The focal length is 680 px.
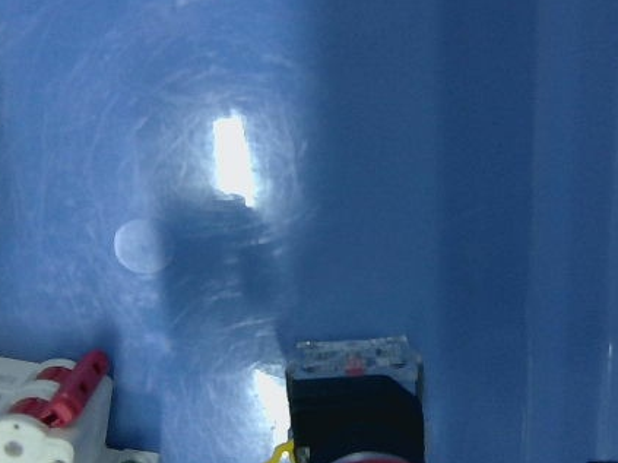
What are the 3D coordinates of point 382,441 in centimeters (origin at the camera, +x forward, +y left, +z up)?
(14.6, -1.6, -4.6)

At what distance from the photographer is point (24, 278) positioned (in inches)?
7.36

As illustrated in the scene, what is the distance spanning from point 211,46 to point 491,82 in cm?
7.2

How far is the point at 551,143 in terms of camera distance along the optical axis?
17.4 centimetres

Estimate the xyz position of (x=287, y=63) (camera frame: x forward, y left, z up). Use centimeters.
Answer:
(17.3, 0.5, 4.2)

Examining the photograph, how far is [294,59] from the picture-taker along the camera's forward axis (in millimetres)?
172

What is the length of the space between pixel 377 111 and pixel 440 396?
0.278ft

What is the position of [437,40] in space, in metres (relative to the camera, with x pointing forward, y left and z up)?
(0.171, -0.033, 0.048)

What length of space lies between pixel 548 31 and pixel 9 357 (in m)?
0.17

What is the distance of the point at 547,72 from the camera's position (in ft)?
0.56

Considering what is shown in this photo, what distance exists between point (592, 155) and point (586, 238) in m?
0.02

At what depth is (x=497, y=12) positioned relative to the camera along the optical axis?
0.17m

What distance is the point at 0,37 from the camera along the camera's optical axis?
0.17 m

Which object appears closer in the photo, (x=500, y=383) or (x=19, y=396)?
(x=19, y=396)

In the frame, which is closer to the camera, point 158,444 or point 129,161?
point 129,161

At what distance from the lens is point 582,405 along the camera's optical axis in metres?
0.18

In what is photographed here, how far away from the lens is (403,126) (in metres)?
0.18

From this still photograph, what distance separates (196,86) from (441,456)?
0.13 metres

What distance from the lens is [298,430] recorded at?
159mm

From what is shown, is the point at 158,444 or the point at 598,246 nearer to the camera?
the point at 598,246

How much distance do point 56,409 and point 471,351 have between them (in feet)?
0.36
